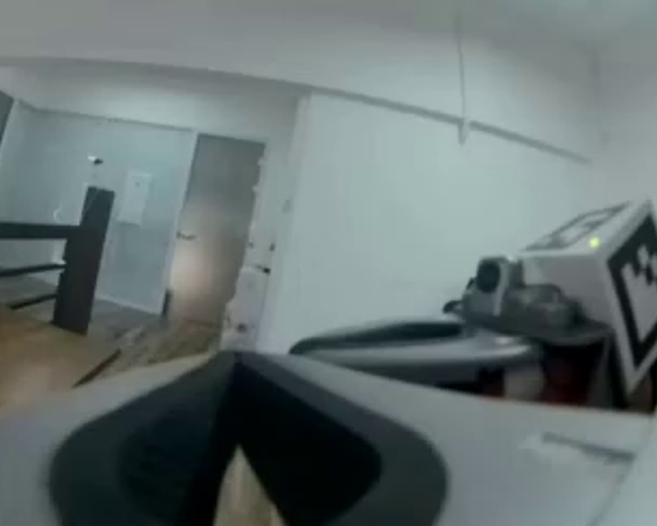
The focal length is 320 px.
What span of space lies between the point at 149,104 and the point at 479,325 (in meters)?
4.46

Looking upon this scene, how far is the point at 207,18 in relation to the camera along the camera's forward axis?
1.69 meters

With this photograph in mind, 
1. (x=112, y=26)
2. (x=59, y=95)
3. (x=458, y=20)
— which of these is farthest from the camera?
(x=59, y=95)

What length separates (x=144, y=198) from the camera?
356.7 cm

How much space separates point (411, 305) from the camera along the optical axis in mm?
2187

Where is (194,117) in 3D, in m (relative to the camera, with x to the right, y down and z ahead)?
(-1.636, -1.846, 3.563)

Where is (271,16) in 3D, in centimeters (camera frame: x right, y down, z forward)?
(-29.0, -165.9, 178.6)

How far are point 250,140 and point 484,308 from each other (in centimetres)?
413.2

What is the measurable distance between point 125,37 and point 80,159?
254.4 centimetres

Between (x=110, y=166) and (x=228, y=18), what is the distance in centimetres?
278.2

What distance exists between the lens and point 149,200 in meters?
3.59

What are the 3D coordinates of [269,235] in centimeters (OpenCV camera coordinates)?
(-60.3, -28.5, 336.6)

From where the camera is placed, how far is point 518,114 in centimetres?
221.4

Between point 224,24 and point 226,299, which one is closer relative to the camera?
point 224,24

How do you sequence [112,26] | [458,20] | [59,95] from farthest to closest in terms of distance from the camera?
[59,95] > [458,20] > [112,26]

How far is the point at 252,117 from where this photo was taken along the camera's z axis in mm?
3748

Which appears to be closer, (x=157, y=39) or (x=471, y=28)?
(x=157, y=39)

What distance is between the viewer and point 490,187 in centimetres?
224.6

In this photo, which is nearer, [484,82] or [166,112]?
[484,82]

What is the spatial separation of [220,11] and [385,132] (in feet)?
4.63

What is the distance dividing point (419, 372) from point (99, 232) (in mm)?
2274

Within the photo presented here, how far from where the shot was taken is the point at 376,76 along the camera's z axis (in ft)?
6.45

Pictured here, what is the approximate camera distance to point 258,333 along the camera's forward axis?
94.39 inches
